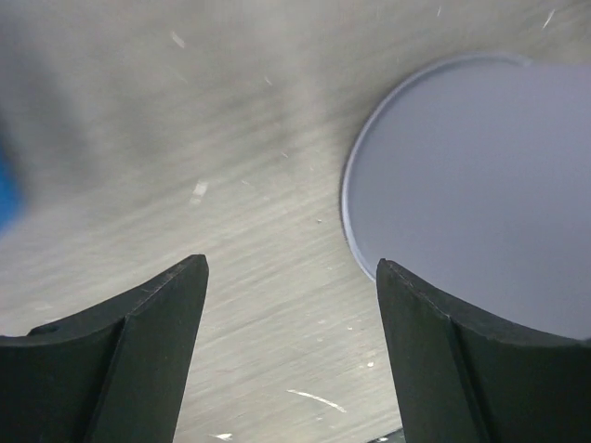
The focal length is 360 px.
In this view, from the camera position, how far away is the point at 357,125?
324mm

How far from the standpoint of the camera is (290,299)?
37.2cm

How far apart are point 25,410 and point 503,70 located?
390mm

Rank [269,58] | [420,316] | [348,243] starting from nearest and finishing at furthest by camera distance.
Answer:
[420,316], [269,58], [348,243]

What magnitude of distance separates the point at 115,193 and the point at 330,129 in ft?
0.639

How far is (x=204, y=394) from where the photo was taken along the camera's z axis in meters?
0.397

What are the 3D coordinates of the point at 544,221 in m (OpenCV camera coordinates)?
(0.265, 0.000, 0.384)

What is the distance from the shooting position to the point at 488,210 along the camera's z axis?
14.58 inches

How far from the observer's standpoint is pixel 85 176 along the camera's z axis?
306 mm

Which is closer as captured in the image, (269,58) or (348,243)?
(269,58)

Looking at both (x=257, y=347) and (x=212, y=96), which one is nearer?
(x=212, y=96)

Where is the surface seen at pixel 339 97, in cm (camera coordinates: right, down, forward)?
(3.8, -10.7, 31.3)

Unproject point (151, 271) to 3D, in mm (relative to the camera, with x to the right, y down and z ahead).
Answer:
(-135, 47, 342)

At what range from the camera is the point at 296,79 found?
0.304 m

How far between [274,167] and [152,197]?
0.110m

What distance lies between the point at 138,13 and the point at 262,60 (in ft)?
0.321

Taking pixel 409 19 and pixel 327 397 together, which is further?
pixel 327 397

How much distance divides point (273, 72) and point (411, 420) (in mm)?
270

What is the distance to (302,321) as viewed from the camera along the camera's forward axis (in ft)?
1.256

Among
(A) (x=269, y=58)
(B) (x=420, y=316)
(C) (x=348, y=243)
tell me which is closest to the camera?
(B) (x=420, y=316)

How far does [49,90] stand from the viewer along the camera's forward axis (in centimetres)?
28.1

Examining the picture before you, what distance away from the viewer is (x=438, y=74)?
31.9 cm

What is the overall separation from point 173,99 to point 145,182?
0.074 meters
